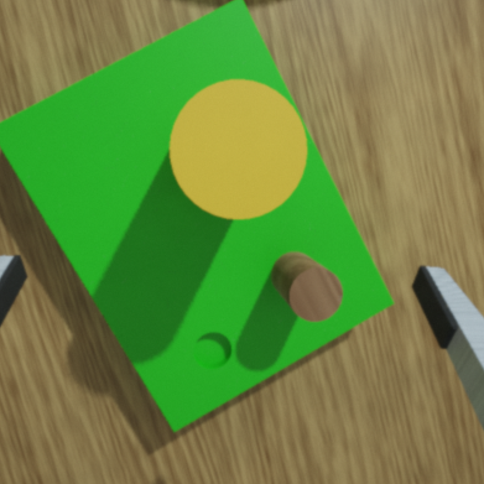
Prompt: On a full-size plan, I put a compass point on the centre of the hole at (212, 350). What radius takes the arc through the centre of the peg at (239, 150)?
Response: 3.5 in.

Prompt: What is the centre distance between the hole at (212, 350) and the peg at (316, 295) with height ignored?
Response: 2.0 in.

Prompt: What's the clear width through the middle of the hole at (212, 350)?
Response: 0.7 in.

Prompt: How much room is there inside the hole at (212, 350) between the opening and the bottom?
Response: 0.2 in.

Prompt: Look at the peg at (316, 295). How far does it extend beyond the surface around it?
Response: 1.2 in.

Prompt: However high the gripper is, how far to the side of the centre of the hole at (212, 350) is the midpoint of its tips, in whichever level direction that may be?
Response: 2.4 in.

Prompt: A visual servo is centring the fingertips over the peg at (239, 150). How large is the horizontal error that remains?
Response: 1.2 in.

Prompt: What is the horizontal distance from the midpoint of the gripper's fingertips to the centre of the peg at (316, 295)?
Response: 2.0 in.

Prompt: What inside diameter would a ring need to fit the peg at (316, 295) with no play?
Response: 0.8 in.

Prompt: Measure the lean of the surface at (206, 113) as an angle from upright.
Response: 90 degrees.

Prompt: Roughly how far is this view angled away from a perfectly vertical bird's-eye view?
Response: 14 degrees.

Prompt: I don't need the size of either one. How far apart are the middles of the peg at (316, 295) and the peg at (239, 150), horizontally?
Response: 2.6 in.

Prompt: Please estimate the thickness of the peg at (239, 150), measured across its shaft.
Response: 1.6 in.

